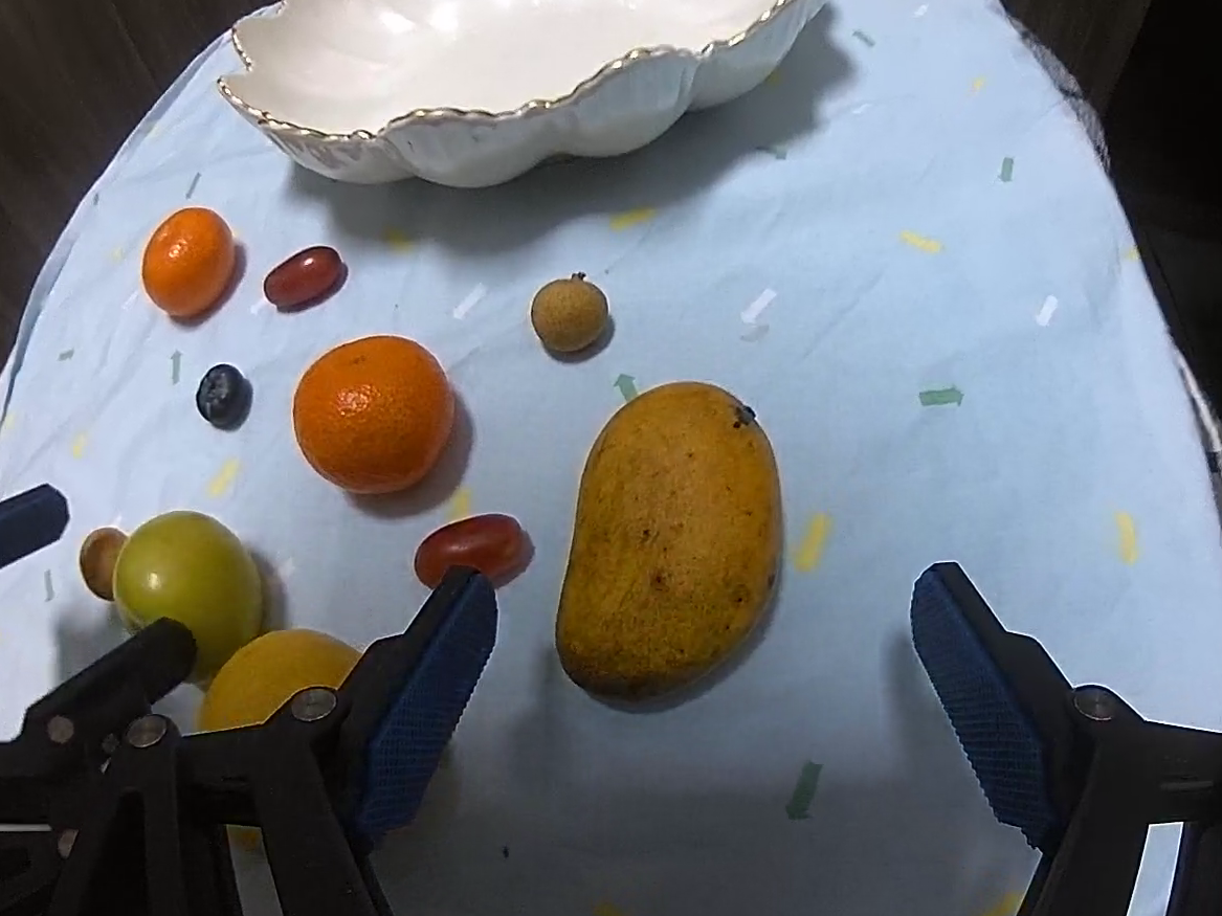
From the middle of the image, which direction, right or left, should a sideways sweep go so that it reaches the border having never met the pale blue cloth near (904, 343)? Return JSON. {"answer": "left"}
If you stood opposite the camera facing the lens, which side is the pale blue cloth near (904, 343) on, left or right? Return JSON. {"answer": "left"}
